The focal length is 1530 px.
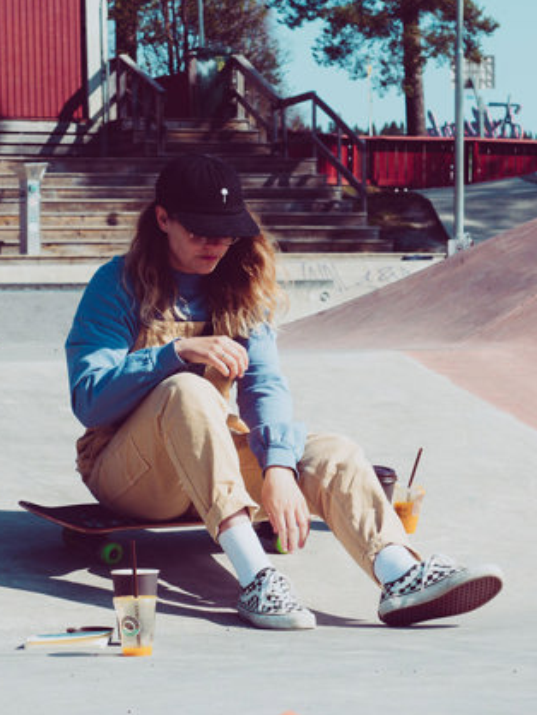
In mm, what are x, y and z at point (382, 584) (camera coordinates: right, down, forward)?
(311, 620, 4231)

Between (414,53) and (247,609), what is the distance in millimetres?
33272

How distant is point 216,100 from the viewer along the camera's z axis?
25.3 meters

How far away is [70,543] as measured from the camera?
16.3 ft

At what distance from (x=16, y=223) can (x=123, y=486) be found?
15.6m

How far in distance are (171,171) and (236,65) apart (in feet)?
68.9

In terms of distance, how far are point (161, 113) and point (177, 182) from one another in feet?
61.2

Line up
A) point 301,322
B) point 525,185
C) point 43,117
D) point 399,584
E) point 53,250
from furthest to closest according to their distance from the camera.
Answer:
point 525,185 → point 43,117 → point 53,250 → point 301,322 → point 399,584

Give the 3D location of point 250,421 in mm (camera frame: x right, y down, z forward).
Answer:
(-51, 181, 4361)

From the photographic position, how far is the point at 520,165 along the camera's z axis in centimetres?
3529

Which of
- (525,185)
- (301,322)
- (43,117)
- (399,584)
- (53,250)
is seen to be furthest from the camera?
(525,185)

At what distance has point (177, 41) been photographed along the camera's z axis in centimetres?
3831

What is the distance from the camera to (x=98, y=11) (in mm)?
24728

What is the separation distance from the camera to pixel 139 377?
428 centimetres

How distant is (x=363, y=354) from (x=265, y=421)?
11.1 feet

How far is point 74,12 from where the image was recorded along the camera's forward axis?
969 inches

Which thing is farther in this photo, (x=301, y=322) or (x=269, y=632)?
(x=301, y=322)

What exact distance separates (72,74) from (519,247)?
15.7 m

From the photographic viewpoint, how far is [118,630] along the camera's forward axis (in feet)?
13.2

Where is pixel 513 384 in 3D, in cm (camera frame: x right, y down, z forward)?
(119, 13, 742)

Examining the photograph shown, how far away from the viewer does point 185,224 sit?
434cm

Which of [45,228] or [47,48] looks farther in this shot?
[47,48]

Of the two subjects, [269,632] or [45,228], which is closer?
[269,632]
